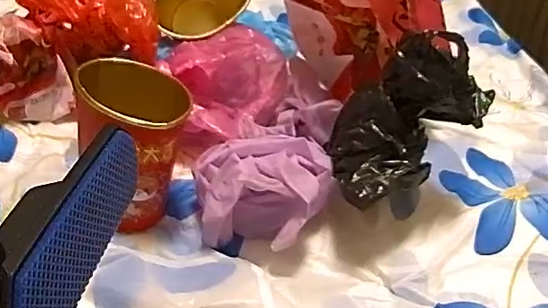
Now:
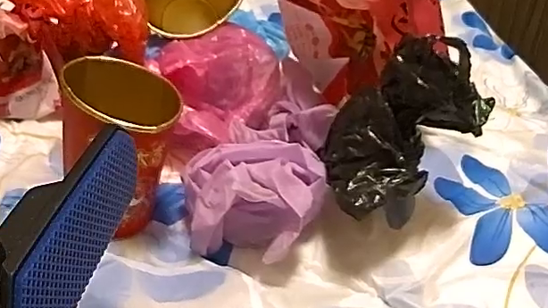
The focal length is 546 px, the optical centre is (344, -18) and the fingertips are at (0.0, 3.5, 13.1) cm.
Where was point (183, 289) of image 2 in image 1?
[195, 280]
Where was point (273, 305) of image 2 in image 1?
[282, 294]
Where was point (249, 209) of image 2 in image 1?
[257, 201]
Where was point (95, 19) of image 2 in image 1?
[106, 22]
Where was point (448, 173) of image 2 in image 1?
[453, 166]
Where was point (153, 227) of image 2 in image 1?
[165, 221]
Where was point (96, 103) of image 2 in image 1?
[111, 103]
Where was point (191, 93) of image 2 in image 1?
[201, 92]
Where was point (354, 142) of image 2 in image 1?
[358, 135]
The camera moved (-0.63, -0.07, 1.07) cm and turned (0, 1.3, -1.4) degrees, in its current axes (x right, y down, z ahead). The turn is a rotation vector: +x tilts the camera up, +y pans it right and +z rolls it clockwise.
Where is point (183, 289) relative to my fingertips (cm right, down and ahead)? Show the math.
Match in image 1: (195, 280)
Lens distortion: too large to triangulate
Depth by eye ~ 23.9 cm
Right of the camera ~ -8.3 cm
Down from the camera ~ 15.8 cm
Offset = (right, down, depth) - fingertips = (-8.3, 15.8, 23.9) - (0.0, 3.5, 13.1) = (-8.3, 12.3, 10.8) cm
If I closed now, would that point be between the fingertips? no
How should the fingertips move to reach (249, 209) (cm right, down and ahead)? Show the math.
Match in image 1: (257, 201)
Lens distortion: too large to triangulate
Depth by eye ~ 26.2 cm
Right of the camera ~ -5.0 cm
Down from the camera ~ 11.8 cm
Offset = (right, down, depth) - fingertips = (-5.0, 11.8, 26.2) - (0.0, 3.5, 13.1) = (-5.0, 8.3, 13.1) cm
If I closed now, would that point be between the fingertips? no
